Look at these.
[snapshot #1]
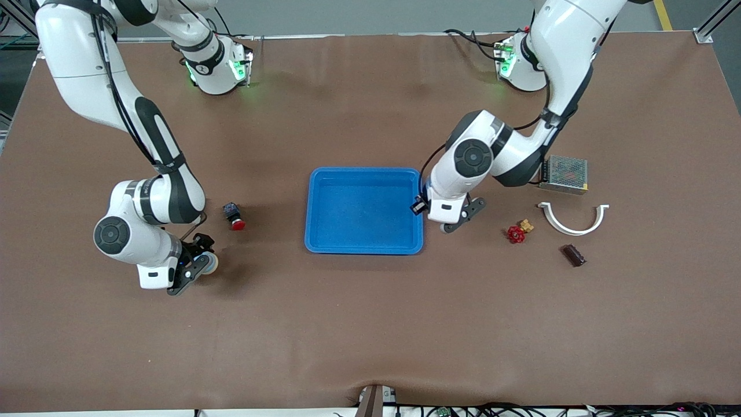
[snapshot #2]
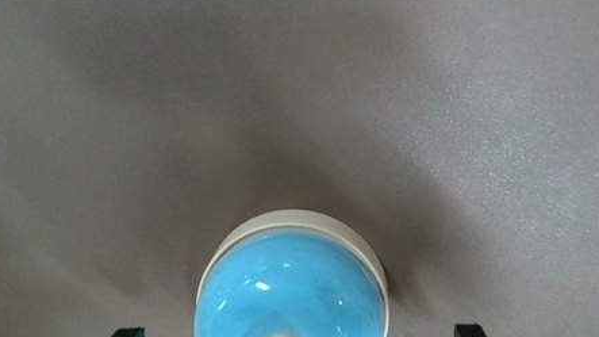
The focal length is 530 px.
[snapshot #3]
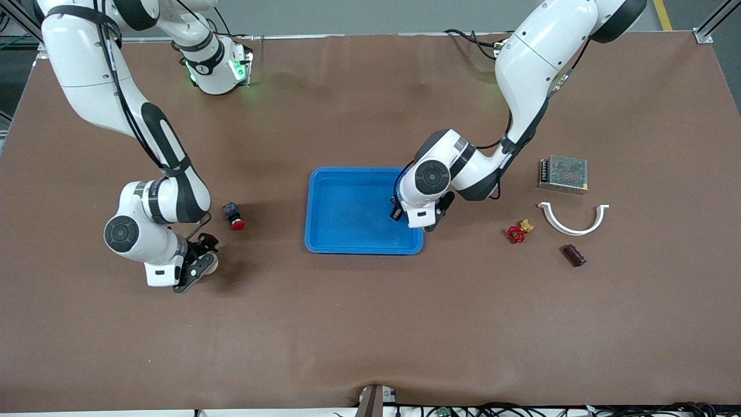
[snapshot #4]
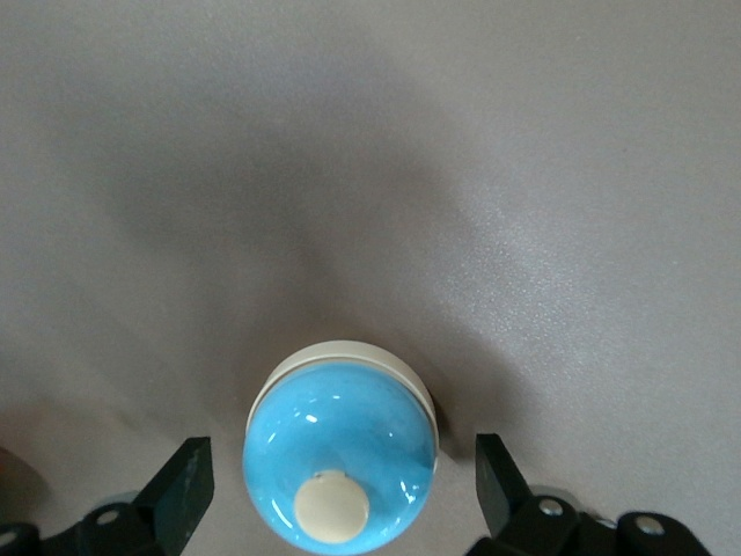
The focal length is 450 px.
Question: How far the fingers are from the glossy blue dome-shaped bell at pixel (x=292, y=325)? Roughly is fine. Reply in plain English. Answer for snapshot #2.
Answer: Straight-line range from the fingertips to the glossy blue dome-shaped bell at pixel (x=292, y=325): 24 millimeters.

